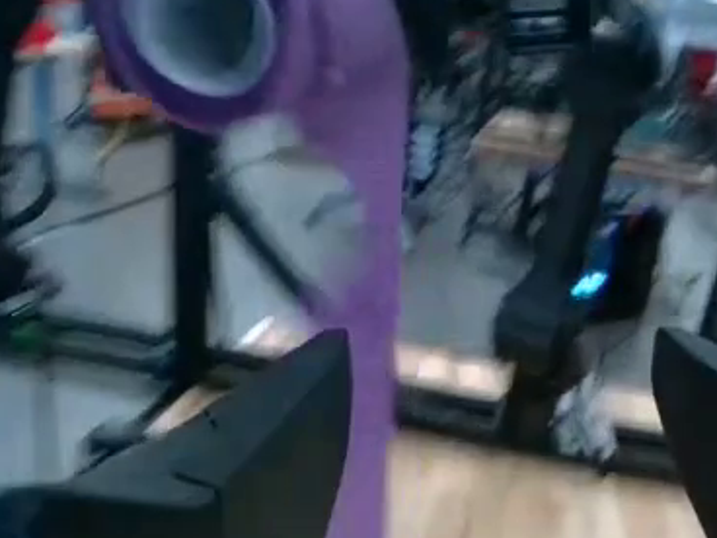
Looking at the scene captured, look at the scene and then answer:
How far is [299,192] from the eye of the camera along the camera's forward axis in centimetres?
406.2

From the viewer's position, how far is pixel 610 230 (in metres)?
2.586

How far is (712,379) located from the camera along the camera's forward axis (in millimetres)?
81

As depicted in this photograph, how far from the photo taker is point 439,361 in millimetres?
787

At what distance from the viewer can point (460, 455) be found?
2.025 ft

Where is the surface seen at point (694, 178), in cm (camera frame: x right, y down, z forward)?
(104.6, -28.2, 183.1)

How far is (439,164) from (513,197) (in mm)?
1498

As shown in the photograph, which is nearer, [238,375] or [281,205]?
[238,375]

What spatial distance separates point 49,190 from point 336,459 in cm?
344.8

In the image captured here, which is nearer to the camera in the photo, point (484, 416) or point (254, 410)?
point (254, 410)

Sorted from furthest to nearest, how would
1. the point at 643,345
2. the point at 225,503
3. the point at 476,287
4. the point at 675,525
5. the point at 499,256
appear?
the point at 499,256 > the point at 476,287 > the point at 643,345 > the point at 675,525 > the point at 225,503

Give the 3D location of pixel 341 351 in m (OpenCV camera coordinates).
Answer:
(-0.002, 0.012, 0.097)

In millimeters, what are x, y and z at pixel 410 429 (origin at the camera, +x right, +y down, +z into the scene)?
(56, 165, 652)

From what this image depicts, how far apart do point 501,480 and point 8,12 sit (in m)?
0.672

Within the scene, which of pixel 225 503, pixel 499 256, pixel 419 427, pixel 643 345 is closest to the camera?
pixel 225 503

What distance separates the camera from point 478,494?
0.566 meters

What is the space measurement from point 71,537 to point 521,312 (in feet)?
1.868

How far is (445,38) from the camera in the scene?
0.758 feet

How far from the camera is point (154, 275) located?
9.033 feet

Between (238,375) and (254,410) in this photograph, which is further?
(238,375)

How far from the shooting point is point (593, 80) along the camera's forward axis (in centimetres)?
52.3

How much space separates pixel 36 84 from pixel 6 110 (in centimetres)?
322.4

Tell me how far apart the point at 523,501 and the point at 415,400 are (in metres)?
0.159
